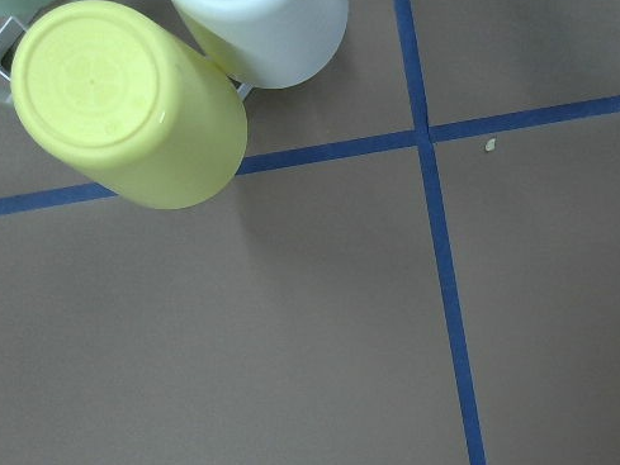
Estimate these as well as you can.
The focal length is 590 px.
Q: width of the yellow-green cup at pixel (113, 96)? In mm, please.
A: 57
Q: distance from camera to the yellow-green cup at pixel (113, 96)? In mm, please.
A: 198
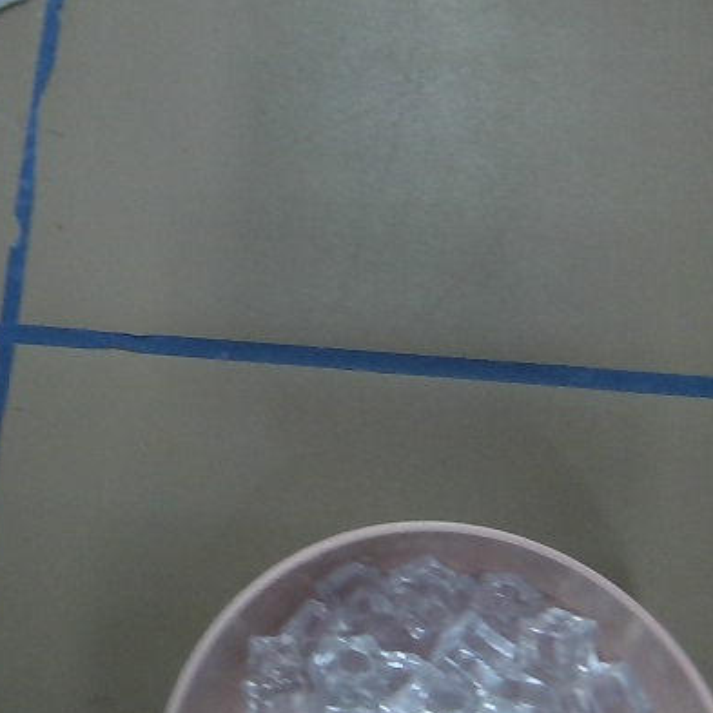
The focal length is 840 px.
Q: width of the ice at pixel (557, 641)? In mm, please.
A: 28
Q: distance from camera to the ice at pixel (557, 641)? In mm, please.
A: 328
